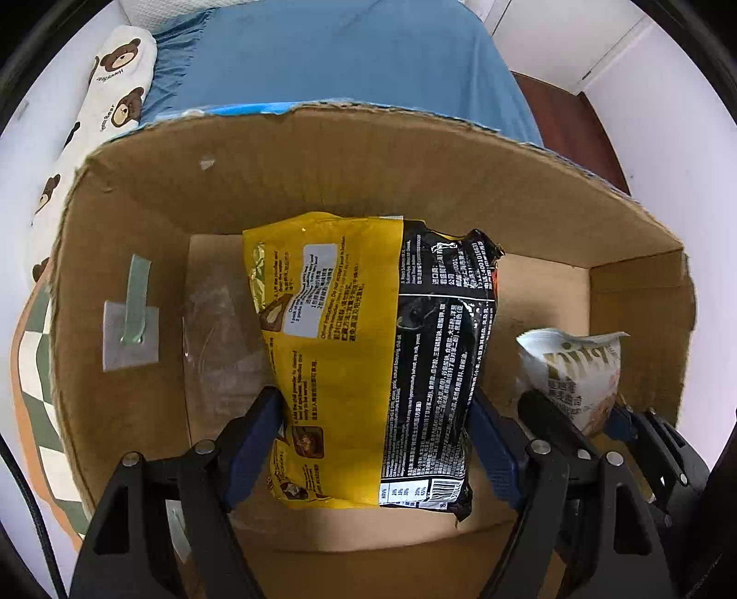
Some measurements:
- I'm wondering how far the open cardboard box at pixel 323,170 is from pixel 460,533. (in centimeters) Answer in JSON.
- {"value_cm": 25.9}
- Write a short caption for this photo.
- Gripper holding a yellow-and-black packet
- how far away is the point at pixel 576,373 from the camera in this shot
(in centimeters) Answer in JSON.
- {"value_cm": 9.3}
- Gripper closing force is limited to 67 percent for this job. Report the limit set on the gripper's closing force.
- The gripper's closing force is limited to 67 percent.
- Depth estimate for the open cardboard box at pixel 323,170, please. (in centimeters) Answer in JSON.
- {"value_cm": 10.6}
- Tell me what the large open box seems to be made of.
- It seems to be made of brown corrugated cardboard.
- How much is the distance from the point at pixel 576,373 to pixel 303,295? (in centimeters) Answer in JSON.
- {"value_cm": 11.7}
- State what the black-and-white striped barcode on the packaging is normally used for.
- Scanning to identify the product
